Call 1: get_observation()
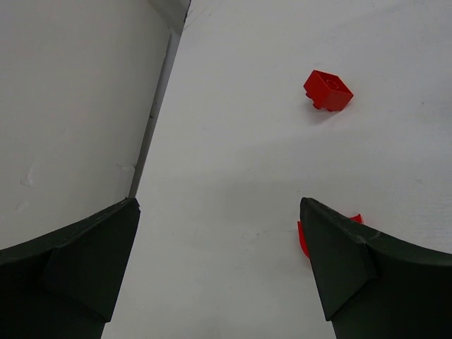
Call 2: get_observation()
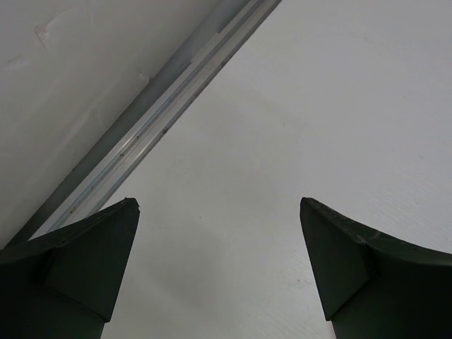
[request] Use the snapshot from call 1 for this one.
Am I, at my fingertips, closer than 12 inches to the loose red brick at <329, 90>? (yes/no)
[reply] Yes
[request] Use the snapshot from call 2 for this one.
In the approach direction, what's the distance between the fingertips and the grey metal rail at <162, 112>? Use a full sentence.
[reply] The approach-axis offset between the TCP and the grey metal rail at <162, 112> is 7.7 inches.
